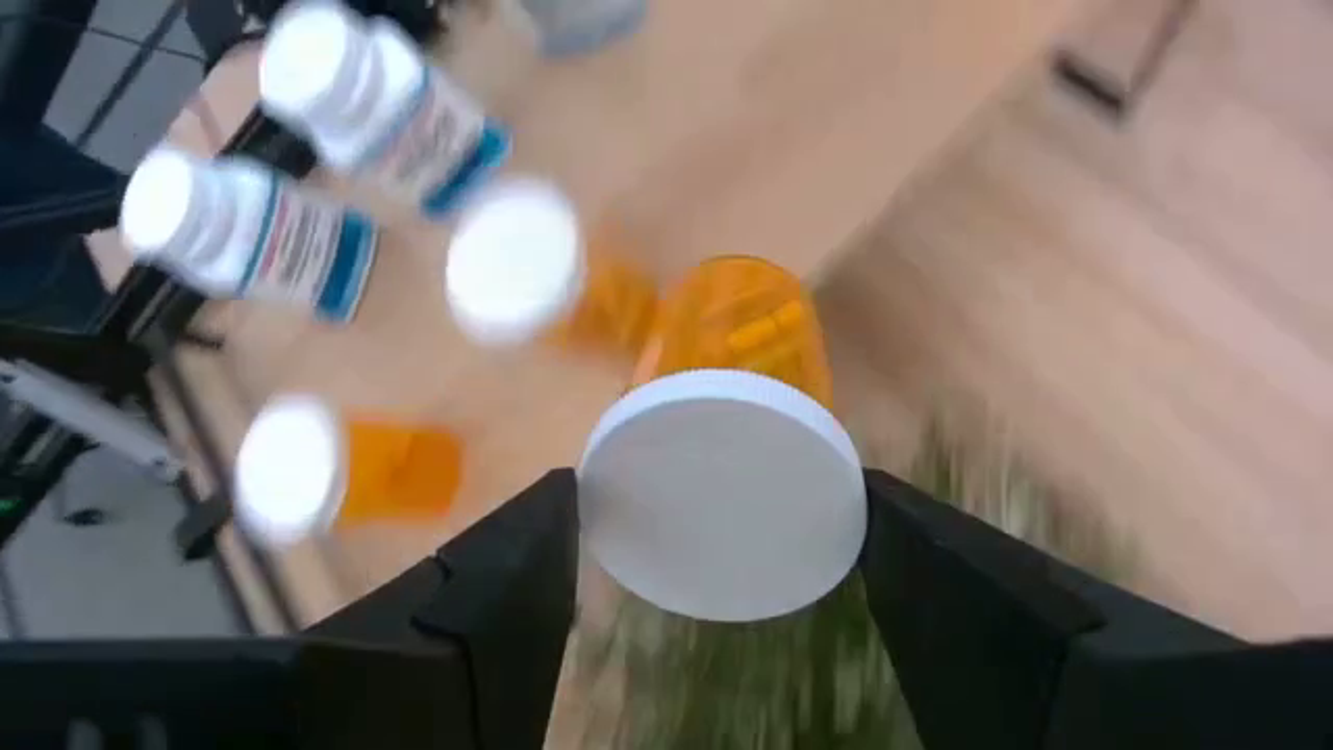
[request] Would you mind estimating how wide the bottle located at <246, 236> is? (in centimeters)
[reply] 5.1cm
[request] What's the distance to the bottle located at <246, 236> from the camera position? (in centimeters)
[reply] 25.1cm
